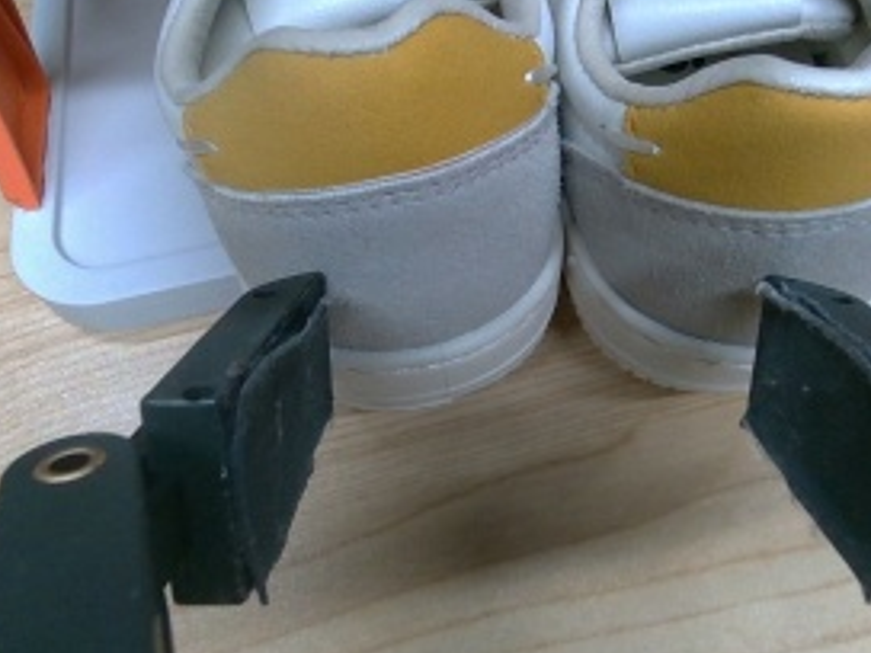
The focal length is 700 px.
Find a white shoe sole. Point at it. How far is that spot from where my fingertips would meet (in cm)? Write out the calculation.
Where the fingertips would meet: pixel (536, 328), depth ~ 11.4 cm
White shoe sole: pixel (686, 363), depth ~ 11.1 cm
Ahead = object depth - fingertip depth = 11.1 - 11.4 = -0.3 cm
Right of the fingertips ~ 2.4 cm
Down from the fingertips ~ 0.5 cm
Total distance = sqrt(ahead**2 + right**2 + down**2) = sqrt((-0.3)**2 + 2.4**2 + 0.5**2) = 2.5 cm
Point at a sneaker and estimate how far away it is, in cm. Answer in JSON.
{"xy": [763, 97], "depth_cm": 8.8}
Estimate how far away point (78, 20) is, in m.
0.194
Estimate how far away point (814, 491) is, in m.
0.084
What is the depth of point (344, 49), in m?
0.070
